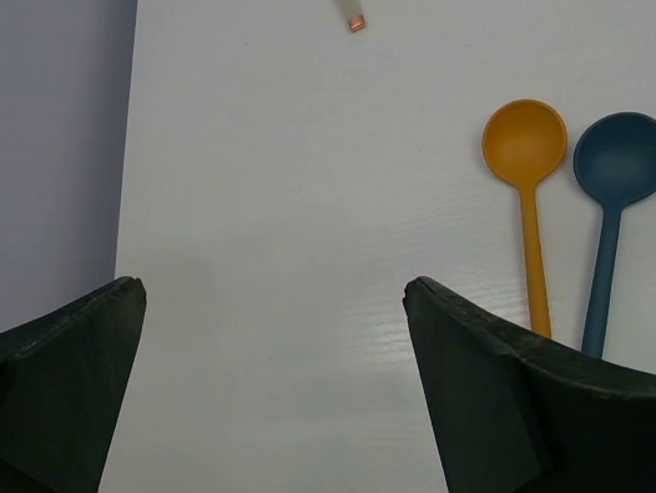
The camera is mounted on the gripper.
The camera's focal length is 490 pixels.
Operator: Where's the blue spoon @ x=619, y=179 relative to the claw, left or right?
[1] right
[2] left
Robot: 1
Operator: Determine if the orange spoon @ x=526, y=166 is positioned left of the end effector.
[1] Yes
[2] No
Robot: 2
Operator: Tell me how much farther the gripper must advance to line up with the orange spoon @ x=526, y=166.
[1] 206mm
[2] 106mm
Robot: 2
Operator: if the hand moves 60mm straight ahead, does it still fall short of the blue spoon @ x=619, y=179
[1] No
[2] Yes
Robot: 2
